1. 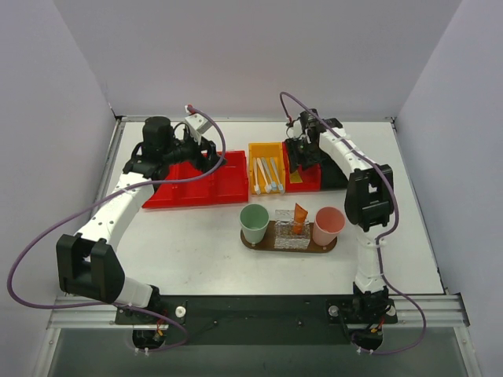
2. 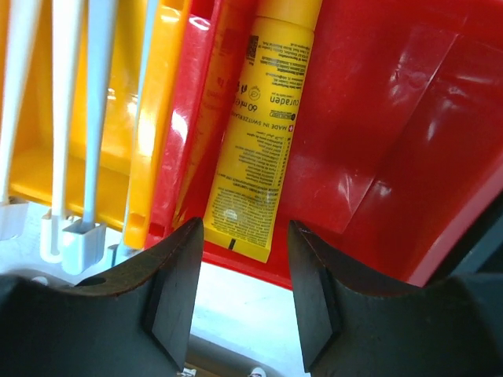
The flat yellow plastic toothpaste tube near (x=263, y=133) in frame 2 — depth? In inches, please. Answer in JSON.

{"answer_in": 6.0}

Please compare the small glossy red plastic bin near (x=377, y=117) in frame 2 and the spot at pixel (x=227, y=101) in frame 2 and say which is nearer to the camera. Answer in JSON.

{"answer": "spot at pixel (x=227, y=101) in frame 2"}

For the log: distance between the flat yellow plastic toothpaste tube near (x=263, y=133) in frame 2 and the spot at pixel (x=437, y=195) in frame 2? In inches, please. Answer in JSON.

{"answer_in": 3.2}

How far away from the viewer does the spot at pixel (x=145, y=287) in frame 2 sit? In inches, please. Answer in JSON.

{"answer_in": 2.7}

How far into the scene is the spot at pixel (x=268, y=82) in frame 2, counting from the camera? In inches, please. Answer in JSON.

{"answer_in": 5.5}

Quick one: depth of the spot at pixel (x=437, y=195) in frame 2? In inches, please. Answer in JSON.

{"answer_in": 4.9}

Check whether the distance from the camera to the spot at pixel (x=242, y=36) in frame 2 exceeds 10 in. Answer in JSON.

{"answer": false}

